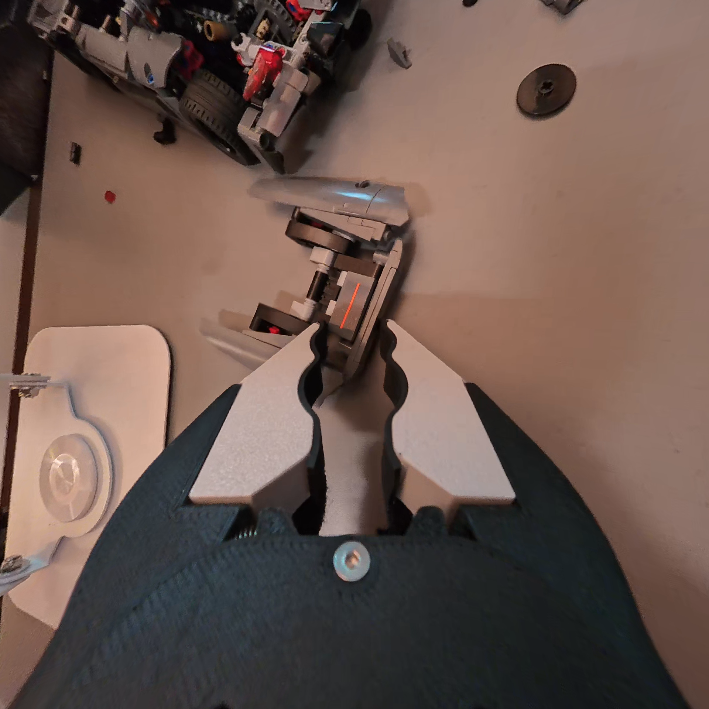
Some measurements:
(1) what is distance between the point at [125, 196] and the point at [344, 432]
In millimeters, please. Return JSON.
Solution: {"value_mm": 254}
(2) Is the point at [109, 199] set back farther from the camera than the point at [344, 432]? Return JSON.
Solution: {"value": true}
(3) what's the gap in depth from the point at [481, 249] to the point at [343, 152]
In millimeters, please. Return JSON.
Solution: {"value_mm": 29}
(4) What is the distance between the point at [343, 152] and the point at [109, 199], measured point to point? In millimeters, please. Return JSON.
Solution: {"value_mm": 200}
(5) Measure the point at [481, 249] to the point at [559, 112], straight line. In millimeters, please. Return JSON.
Solution: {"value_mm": 70}
(6) Is the camera closer to the point at [125, 196] than to the point at [637, 265]? Return JSON.
Solution: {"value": false}
(7) How far from the camera would you say the point at [559, 112] is? In millimeters, please. Return JSON.
Solution: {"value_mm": 138}
